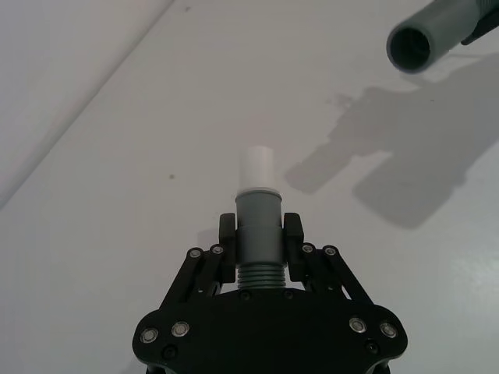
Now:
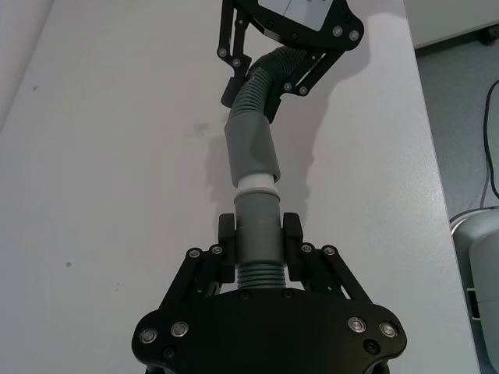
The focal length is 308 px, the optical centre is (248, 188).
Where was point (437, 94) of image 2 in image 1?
out of view
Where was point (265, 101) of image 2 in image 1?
moved
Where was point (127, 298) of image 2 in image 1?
hidden
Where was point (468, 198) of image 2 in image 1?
out of view
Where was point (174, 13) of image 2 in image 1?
out of view
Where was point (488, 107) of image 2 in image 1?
out of view
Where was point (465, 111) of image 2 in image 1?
out of view
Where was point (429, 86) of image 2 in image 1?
out of view
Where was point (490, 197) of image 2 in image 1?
out of view
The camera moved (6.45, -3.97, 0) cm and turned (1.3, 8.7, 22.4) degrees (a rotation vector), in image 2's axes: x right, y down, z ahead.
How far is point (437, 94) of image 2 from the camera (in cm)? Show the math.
In image 1: out of view, so can't triangulate
Estimated depth ≈ 101.1 cm
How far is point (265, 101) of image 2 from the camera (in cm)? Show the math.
In image 1: it moved, so can't triangulate
Estimated depth ≈ 18.7 cm
